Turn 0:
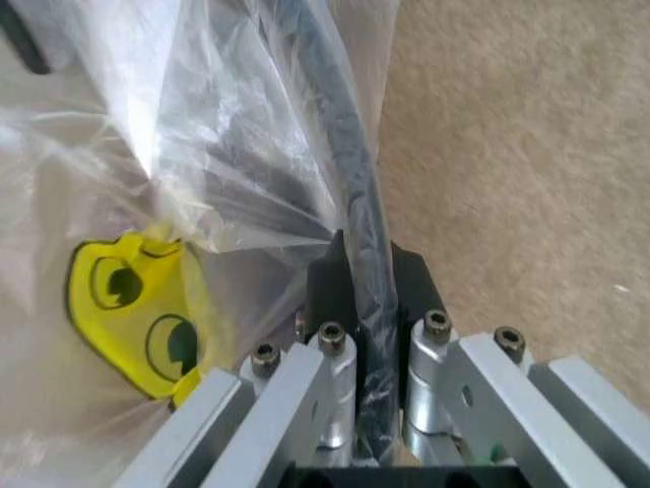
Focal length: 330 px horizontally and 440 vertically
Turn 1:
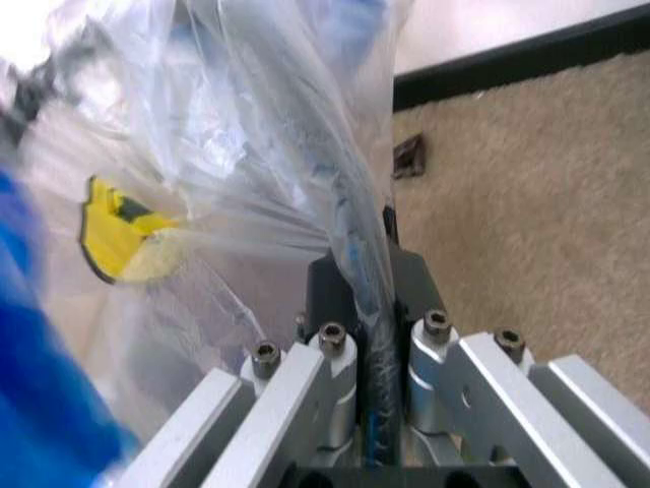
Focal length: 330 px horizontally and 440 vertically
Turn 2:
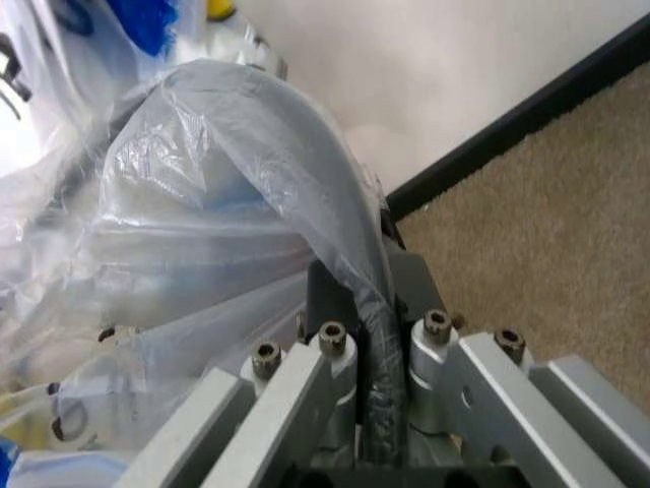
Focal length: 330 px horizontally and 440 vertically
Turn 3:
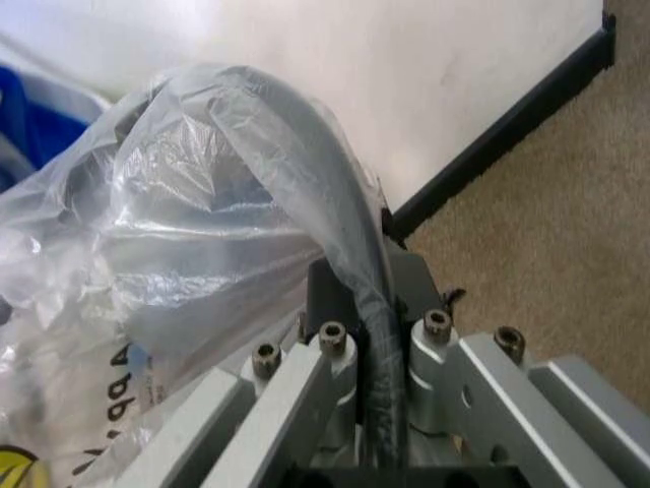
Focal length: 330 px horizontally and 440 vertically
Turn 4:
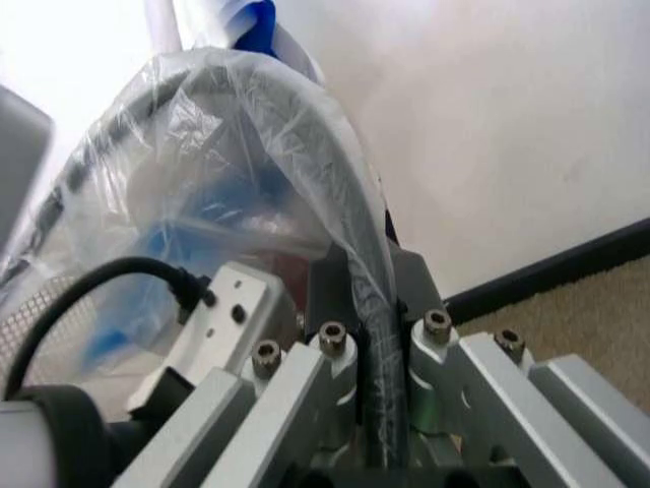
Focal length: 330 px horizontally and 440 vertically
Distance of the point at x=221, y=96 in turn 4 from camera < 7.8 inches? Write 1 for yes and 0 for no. 1
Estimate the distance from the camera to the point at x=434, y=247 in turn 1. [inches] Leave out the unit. 16.5
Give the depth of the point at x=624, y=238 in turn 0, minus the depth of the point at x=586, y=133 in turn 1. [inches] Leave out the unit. -2.8
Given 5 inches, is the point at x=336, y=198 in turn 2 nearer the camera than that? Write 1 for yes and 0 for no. 1
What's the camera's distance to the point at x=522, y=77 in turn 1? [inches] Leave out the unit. 16.6
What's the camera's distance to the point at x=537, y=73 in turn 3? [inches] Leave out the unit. 16.2
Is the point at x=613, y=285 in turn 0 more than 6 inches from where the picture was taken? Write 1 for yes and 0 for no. 1
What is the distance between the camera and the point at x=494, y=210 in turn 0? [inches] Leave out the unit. 12.8
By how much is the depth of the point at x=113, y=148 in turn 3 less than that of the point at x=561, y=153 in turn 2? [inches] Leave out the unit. 10.1
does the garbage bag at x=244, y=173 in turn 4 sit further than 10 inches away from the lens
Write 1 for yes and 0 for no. 0
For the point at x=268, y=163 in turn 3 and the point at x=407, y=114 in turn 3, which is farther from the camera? point at x=407, y=114 in turn 3
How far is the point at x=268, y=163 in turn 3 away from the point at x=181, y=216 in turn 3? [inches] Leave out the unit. 2.3
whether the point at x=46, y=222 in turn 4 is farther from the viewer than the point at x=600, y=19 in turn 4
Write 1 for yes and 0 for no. 0
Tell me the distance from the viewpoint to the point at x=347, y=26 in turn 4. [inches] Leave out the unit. 13.2
